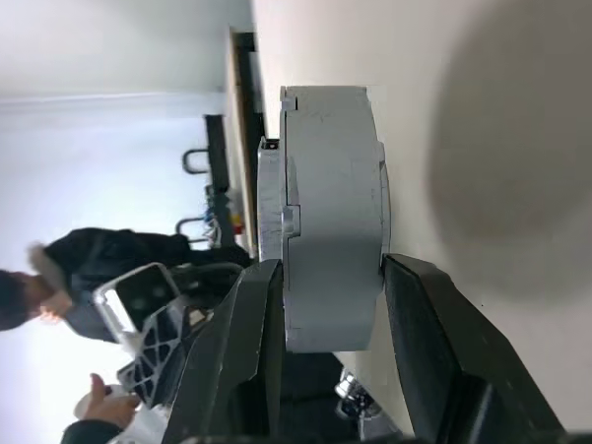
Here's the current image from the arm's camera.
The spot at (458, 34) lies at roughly 13.6 centimetres from the camera.
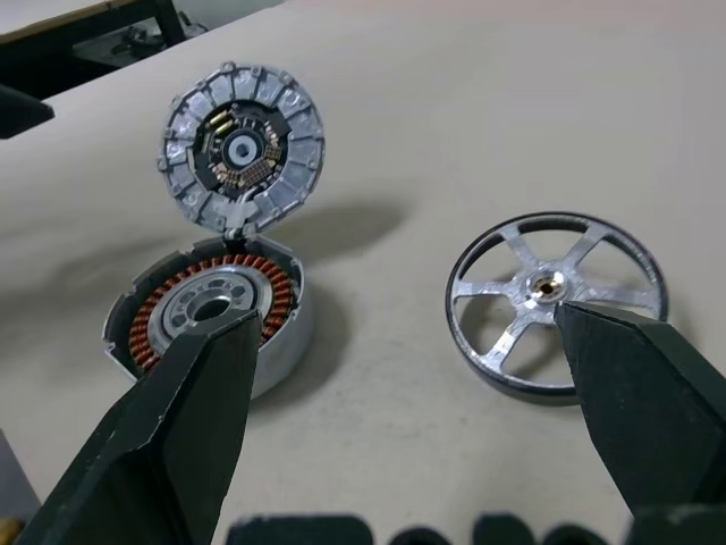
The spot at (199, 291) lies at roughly 21.0 centimetres from the camera.
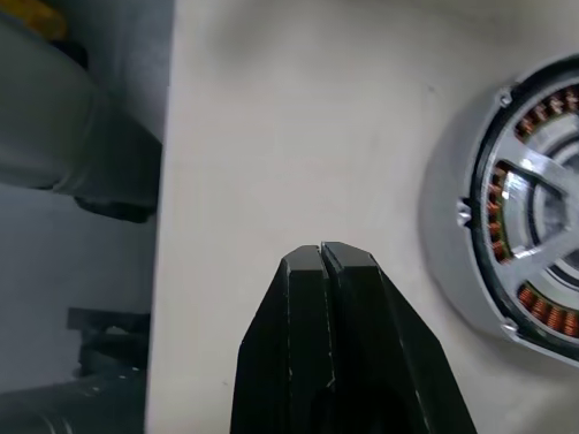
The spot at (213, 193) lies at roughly 14.3 centimetres from the camera.
